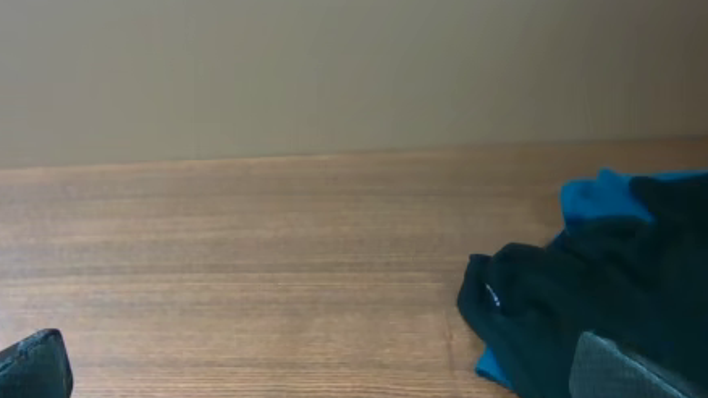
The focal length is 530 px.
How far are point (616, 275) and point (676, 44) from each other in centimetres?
32.1

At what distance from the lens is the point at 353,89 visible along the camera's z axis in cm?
58.1

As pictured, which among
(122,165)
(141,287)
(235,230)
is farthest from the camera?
(122,165)

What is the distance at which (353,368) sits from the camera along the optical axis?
0.339 m

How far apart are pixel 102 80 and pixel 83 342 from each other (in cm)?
33.0

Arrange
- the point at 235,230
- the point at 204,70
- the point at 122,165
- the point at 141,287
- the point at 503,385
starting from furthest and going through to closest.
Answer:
the point at 122,165, the point at 204,70, the point at 235,230, the point at 141,287, the point at 503,385

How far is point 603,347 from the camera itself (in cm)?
9.0

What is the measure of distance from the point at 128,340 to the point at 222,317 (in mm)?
65

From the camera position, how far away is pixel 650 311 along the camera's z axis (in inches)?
13.60

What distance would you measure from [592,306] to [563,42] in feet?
1.027

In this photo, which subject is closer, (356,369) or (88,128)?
(356,369)

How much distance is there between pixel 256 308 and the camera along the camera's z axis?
1.283ft

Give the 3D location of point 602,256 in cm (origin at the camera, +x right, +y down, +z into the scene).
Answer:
(18.1, 4.1, 39.3)

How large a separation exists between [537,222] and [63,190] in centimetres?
50.2

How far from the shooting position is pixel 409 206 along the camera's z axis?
0.509 m

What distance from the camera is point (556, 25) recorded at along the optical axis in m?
0.541

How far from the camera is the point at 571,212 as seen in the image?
44.2 cm

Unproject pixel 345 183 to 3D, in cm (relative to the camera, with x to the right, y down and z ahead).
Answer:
(-1.0, -1.7, 55.9)

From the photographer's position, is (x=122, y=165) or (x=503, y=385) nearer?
(x=503, y=385)

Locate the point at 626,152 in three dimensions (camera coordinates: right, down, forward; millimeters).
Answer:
(301, -52, 587)

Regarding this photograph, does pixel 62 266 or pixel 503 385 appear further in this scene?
pixel 62 266

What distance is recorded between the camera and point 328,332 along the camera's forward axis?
36.7 cm

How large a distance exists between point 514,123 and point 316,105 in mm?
228
